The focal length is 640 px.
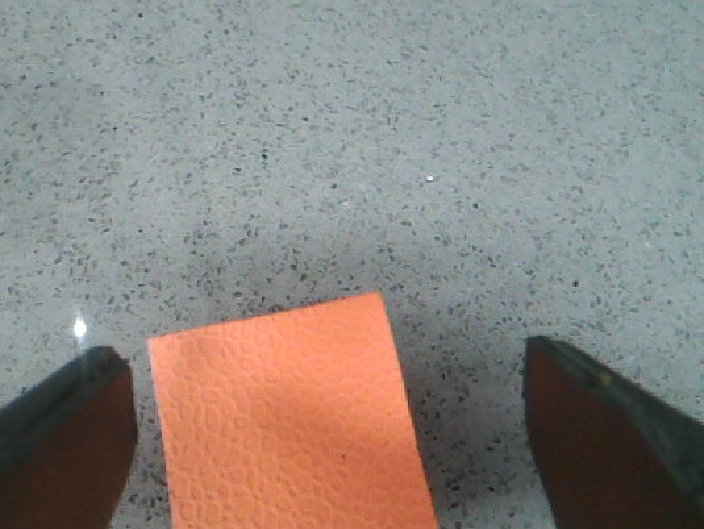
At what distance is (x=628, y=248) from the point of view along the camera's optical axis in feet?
0.820

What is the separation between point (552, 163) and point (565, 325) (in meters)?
0.066

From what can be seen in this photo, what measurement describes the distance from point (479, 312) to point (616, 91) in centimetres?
12.0

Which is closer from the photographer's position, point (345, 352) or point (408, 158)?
point (345, 352)

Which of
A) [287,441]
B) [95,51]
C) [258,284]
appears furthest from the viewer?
[95,51]

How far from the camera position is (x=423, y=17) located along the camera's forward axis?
0.913 ft

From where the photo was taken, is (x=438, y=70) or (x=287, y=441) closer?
(x=287, y=441)

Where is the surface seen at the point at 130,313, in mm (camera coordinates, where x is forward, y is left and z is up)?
(218, 75, -17)

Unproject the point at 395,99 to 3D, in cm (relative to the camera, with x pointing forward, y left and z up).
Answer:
(26.2, -1.8, 6.7)

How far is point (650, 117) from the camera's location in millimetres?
273

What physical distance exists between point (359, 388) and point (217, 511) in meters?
0.042

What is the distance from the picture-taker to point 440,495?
0.210m

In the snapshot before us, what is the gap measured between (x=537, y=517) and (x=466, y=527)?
0.076ft

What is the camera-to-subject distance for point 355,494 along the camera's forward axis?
148mm

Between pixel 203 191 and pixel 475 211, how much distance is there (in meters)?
0.103

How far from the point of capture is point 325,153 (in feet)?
0.817

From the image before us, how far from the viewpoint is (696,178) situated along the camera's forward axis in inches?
10.43

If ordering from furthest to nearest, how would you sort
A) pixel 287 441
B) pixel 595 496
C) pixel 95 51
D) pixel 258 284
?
pixel 95 51
pixel 258 284
pixel 287 441
pixel 595 496

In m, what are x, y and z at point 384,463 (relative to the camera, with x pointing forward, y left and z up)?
(0.151, -0.007, -0.046)

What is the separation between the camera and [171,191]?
0.774 ft

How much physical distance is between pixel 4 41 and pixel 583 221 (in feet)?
0.779

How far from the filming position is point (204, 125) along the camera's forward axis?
24.7cm
